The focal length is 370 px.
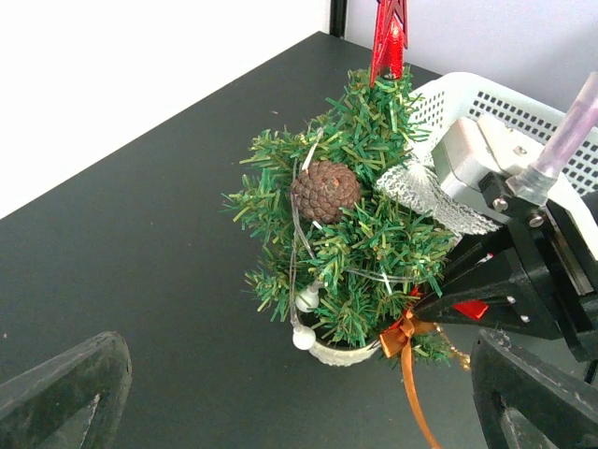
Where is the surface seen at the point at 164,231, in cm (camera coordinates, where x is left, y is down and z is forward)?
(18.9, 0.6, 51.2)

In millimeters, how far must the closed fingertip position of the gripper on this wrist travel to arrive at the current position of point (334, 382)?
320

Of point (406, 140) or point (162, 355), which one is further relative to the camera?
point (162, 355)

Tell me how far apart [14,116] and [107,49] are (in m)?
0.159

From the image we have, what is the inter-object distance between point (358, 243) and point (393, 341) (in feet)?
0.254

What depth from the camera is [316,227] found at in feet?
0.688

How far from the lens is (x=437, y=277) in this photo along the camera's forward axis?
0.226m

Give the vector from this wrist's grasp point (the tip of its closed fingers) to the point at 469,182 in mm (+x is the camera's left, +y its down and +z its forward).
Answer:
(-73, -52, 63)

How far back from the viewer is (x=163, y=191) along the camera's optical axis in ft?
1.838

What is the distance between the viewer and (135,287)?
0.458 m

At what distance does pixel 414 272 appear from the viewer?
19.4 centimetres

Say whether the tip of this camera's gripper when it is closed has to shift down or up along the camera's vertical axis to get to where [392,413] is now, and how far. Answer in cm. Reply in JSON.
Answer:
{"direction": "down", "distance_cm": 15.5}

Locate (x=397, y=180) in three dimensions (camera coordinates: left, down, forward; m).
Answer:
(-0.054, -0.026, 0.203)

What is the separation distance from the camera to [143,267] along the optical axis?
18.76 inches

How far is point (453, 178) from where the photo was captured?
162 millimetres

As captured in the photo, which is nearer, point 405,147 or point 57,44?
point 405,147

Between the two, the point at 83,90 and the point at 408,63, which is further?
the point at 408,63

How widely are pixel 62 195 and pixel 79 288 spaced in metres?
0.183

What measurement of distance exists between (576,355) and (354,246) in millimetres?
127

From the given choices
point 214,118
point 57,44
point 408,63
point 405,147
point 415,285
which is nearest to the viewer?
point 405,147

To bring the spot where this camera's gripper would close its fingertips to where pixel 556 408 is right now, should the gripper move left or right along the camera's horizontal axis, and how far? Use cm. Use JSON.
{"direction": "right", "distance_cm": 4.7}

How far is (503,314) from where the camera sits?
0.214m

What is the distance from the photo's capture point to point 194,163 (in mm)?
596

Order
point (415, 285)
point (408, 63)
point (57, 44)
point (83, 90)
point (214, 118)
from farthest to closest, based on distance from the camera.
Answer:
point (408, 63)
point (214, 118)
point (83, 90)
point (57, 44)
point (415, 285)

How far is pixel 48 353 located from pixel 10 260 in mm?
161

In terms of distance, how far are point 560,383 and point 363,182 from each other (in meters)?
0.164

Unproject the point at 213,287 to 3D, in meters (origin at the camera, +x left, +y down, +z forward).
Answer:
(0.108, 0.075, 0.457)
